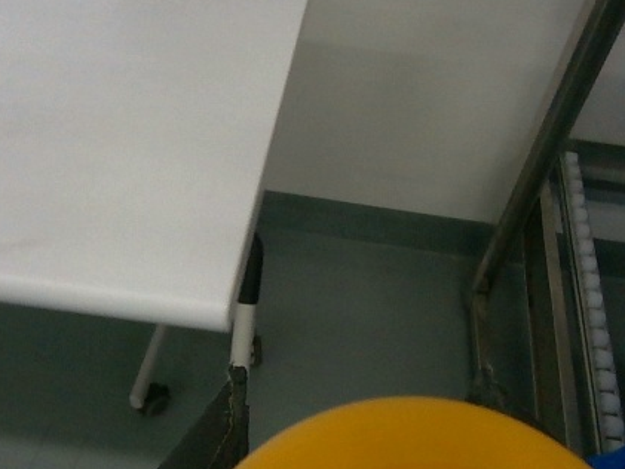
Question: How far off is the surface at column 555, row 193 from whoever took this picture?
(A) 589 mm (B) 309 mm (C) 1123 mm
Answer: (C)

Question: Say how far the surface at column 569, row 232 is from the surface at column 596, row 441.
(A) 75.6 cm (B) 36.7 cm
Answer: (B)

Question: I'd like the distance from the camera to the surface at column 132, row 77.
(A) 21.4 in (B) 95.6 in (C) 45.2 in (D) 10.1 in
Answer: (A)

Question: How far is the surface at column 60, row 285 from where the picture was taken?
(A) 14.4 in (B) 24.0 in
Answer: (A)

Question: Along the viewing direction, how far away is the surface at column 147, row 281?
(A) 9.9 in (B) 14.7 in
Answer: (B)

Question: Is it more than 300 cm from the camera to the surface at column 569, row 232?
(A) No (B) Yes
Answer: (A)

